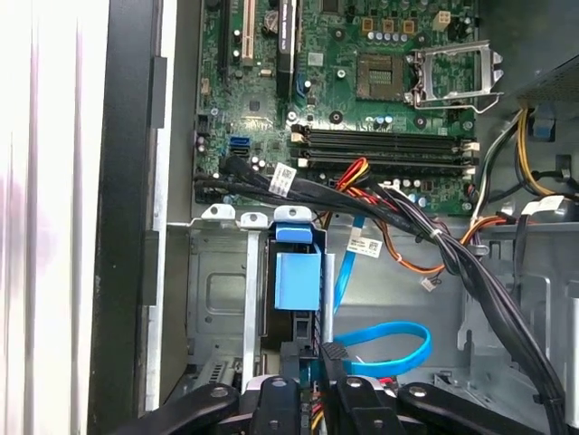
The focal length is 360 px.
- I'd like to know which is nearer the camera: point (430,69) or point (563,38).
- point (563,38)
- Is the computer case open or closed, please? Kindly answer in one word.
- Open
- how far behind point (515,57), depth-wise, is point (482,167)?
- about 4.5 centimetres
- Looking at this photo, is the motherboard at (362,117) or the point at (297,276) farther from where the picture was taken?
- the motherboard
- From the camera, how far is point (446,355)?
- about 32.5 centimetres
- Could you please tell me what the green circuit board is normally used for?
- Connecting a computer's components
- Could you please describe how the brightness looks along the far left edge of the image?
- The far left edge is very bright and looks overexposed.
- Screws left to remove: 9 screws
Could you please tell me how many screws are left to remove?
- 9 screws
